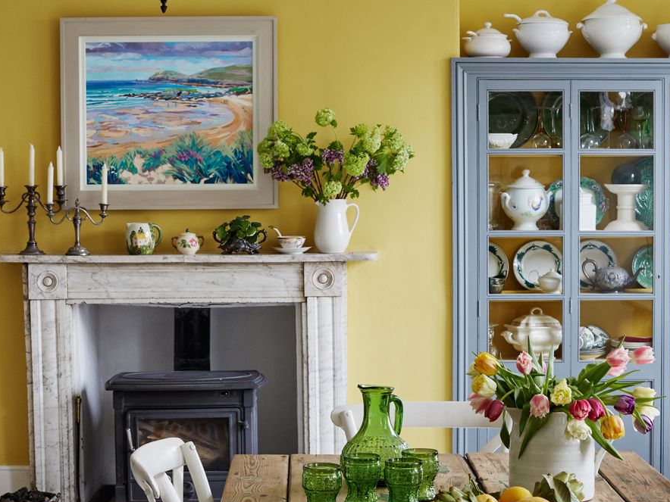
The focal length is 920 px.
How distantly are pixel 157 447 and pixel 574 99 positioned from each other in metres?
2.43

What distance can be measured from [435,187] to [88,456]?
75.6 inches

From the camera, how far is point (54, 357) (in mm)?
3857

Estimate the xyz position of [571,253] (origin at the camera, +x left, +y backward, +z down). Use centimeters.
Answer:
(-103, -395, 1)

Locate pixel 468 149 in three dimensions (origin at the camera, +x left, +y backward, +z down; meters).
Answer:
(-0.57, -3.92, -0.44)

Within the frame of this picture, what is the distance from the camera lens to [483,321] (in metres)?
3.95

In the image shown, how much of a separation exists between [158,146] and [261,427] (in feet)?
4.66

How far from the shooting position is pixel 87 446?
158 inches

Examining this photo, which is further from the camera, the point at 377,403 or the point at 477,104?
the point at 477,104

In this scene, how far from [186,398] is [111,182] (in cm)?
97

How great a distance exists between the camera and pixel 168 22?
3.86 m

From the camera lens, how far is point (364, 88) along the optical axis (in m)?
3.91

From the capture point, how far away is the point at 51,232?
395 cm

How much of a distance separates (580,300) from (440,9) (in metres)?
1.39

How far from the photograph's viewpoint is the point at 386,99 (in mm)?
3910

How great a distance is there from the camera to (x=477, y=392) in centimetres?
202

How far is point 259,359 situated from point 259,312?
0.23m

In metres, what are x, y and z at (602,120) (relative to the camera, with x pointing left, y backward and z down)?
(-1.16, -3.95, -0.57)

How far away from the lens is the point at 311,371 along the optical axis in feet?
12.6

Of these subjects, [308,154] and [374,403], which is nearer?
[374,403]

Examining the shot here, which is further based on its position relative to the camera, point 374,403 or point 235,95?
point 235,95
